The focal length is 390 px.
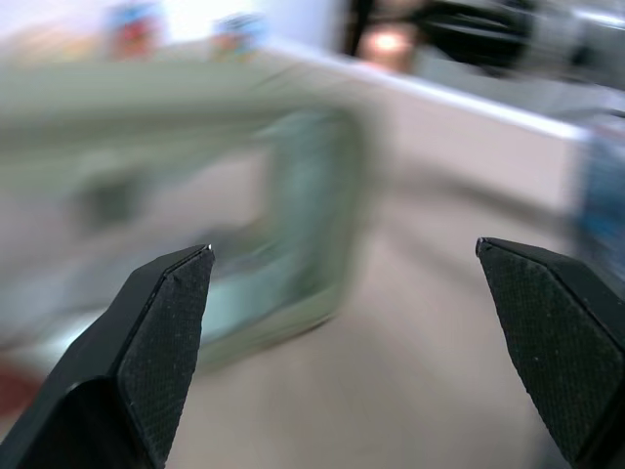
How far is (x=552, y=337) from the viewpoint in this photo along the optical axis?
72 mm

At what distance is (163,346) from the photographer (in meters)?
0.070

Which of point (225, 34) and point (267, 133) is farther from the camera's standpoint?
point (225, 34)

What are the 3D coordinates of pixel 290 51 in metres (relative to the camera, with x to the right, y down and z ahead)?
(-0.049, -0.388, 0.804)

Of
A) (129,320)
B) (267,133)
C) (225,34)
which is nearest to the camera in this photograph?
(129,320)

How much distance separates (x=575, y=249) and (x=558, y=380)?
0.367 m

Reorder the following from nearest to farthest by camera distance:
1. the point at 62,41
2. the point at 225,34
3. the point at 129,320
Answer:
the point at 129,320 < the point at 62,41 < the point at 225,34

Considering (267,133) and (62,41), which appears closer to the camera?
(267,133)

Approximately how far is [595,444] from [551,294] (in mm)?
25

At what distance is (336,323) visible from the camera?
0.834 feet

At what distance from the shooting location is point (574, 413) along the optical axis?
0.066 meters

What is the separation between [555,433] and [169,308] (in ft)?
0.251

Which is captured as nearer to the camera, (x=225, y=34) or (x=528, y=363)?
(x=528, y=363)

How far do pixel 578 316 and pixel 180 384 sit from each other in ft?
0.244

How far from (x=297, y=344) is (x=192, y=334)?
0.159 meters

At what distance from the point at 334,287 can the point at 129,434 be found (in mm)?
197

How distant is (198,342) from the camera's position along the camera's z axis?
0.290ft

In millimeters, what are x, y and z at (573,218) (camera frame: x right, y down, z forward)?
(288, -19, 422)

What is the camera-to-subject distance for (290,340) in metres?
0.238

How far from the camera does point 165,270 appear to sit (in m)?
0.079

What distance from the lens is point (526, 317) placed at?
80 mm

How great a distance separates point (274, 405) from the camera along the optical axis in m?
0.204

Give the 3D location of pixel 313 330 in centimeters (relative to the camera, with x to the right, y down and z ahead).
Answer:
(0.0, 6.1, 24.7)
